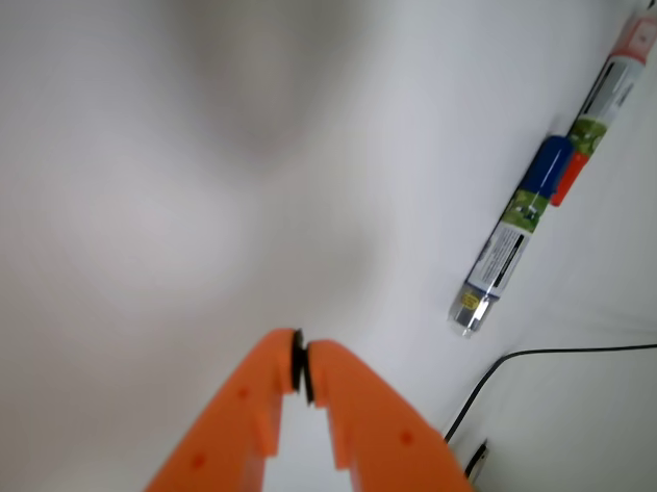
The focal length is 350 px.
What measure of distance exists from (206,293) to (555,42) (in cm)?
18.5

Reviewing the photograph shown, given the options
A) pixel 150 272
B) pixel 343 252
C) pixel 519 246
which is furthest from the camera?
pixel 519 246

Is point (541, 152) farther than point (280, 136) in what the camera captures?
Yes

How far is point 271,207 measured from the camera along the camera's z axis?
3.61 inches

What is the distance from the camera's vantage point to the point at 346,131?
9.7 cm

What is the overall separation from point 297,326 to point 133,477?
2.50 inches

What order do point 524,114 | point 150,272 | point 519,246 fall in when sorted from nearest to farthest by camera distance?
point 150,272 → point 524,114 → point 519,246

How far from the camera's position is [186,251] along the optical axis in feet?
0.269

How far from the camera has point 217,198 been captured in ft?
0.265

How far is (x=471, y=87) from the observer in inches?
5.09

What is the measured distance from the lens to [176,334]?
0.091m

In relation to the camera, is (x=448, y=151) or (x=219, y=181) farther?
(x=448, y=151)

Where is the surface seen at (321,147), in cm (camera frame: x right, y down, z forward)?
(-0.2, -2.6, 9.4)

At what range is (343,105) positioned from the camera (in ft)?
0.303

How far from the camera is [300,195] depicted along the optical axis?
0.096 m

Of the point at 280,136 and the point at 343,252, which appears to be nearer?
the point at 280,136

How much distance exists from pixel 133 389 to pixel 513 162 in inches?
7.84

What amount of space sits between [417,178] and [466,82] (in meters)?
0.037

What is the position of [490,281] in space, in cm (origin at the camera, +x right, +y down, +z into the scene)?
(9.9, 2.2, 21.2)

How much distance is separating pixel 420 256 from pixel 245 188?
0.340 ft

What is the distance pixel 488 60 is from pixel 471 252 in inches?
4.38

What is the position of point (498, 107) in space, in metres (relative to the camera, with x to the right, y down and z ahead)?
(0.073, -0.059, 0.151)

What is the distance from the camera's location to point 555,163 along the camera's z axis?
20.2cm
